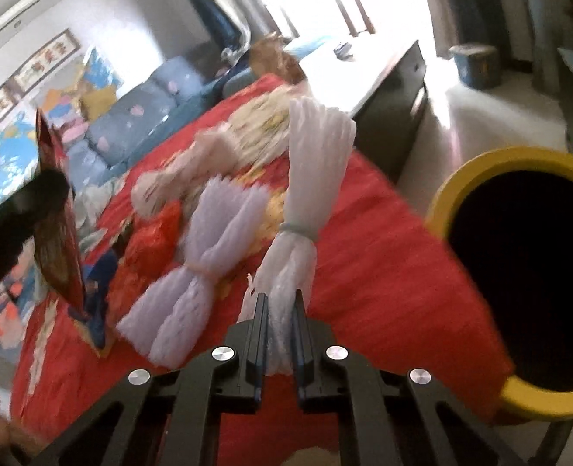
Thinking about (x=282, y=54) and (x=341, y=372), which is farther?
(x=282, y=54)

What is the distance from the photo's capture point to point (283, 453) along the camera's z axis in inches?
3.76

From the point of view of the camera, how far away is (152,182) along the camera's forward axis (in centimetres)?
33.1

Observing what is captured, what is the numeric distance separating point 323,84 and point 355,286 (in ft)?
3.018

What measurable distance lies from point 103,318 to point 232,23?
281.5cm

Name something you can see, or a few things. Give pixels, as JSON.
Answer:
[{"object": "white foam net sleeve", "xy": [311, 153]}]

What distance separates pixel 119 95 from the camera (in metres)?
2.265

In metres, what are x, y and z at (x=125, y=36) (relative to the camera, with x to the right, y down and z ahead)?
(-1.840, -2.322, 2.086)

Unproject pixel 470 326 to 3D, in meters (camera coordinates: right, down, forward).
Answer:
(0.085, 0.042, 0.097)

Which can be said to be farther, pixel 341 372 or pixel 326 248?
pixel 326 248

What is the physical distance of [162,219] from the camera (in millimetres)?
233

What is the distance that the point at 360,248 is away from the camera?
15.8 cm

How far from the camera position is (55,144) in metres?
0.087

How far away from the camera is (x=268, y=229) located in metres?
0.211

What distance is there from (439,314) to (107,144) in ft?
9.129

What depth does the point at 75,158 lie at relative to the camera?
1.902 meters

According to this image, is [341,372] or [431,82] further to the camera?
[431,82]

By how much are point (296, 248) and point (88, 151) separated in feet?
9.120
